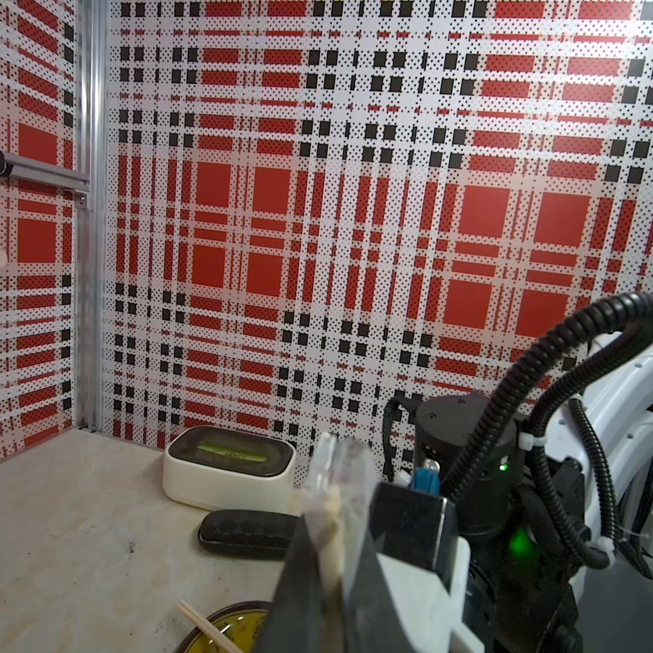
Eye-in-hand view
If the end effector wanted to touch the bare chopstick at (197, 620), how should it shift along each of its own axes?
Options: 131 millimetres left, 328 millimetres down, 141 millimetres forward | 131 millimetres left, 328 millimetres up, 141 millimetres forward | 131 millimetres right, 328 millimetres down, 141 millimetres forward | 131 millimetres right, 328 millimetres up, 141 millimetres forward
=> 131 millimetres left, 328 millimetres down, 141 millimetres forward
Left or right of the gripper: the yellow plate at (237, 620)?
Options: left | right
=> left
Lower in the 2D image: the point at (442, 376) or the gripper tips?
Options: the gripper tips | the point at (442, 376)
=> the gripper tips
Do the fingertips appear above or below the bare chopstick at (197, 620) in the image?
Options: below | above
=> above
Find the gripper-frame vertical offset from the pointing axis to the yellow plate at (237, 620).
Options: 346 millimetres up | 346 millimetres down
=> 346 millimetres down
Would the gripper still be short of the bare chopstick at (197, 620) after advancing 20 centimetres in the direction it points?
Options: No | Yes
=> No
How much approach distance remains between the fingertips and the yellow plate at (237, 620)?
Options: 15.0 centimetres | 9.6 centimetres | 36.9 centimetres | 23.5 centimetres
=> 15.0 centimetres
